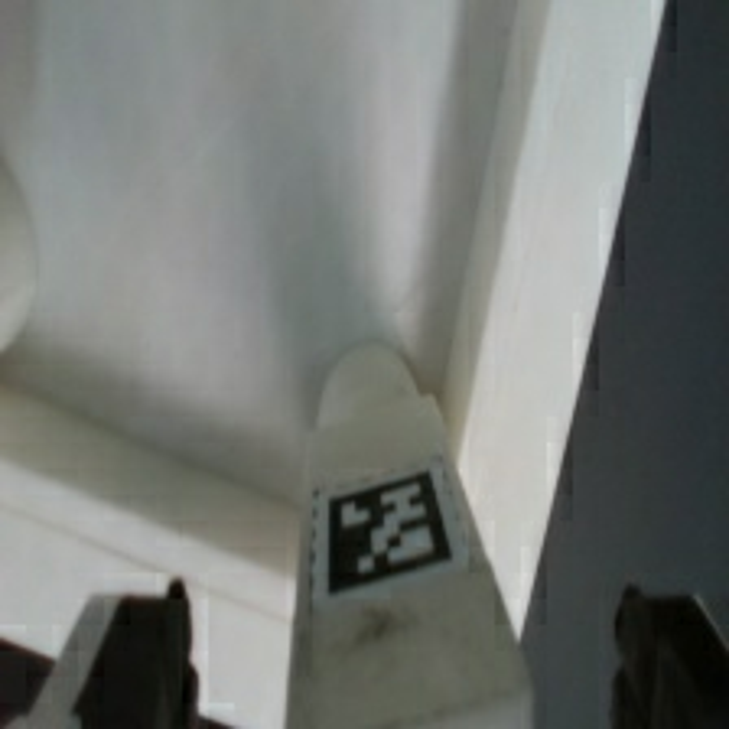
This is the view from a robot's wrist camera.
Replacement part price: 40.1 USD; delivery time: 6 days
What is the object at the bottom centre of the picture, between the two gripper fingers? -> It is a pale, elongated part with a rounded tip and a square patterned marker on it.
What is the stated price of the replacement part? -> 40.1 USD
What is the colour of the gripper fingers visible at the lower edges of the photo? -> The gripper fingers are mostly black.
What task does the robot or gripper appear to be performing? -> Handling or positioning a part
Find the depth of pixel (4,483). Report lengths in inches. A rough figure will do. Just the number. -> 5
